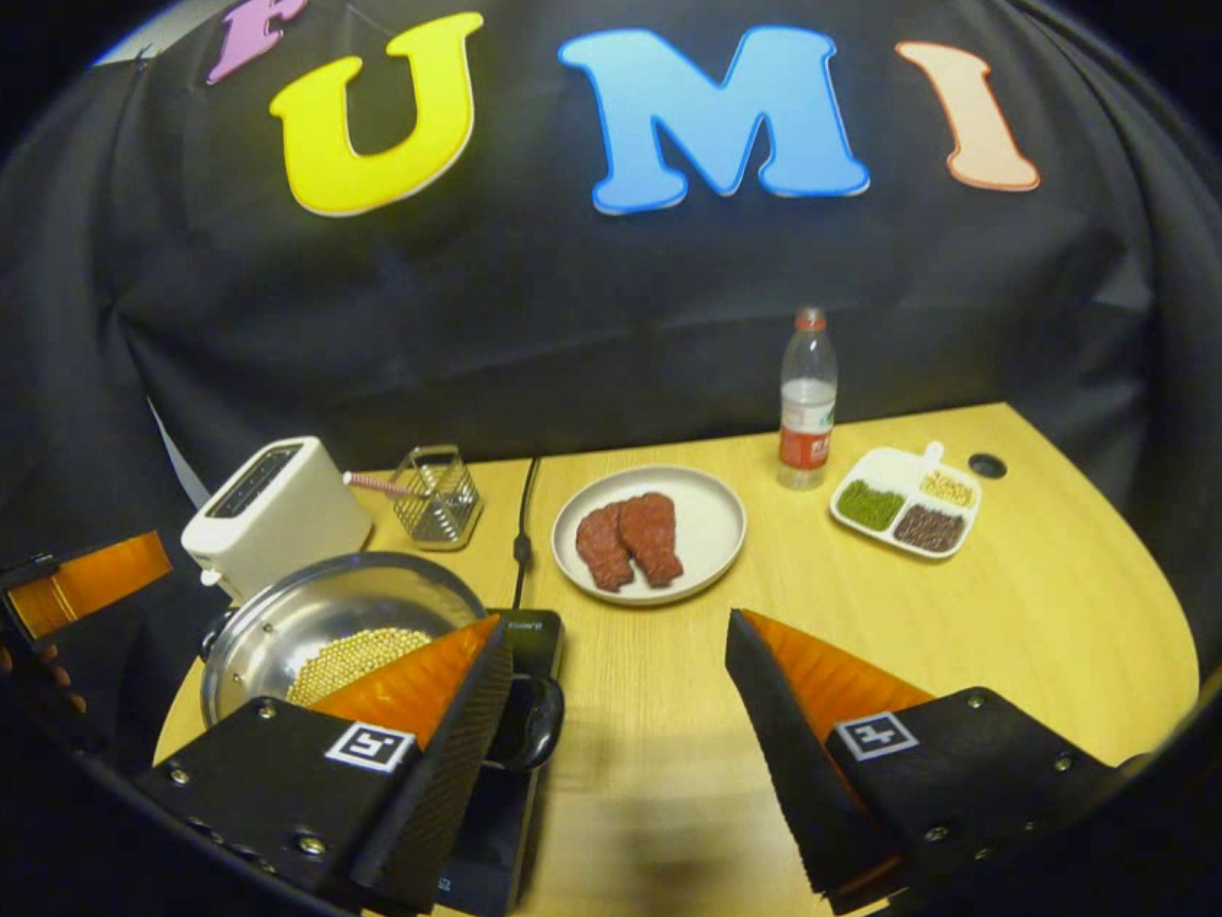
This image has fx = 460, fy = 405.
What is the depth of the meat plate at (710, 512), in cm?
50.3
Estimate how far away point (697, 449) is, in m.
0.646
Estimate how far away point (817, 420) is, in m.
0.467
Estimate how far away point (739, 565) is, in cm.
44.5
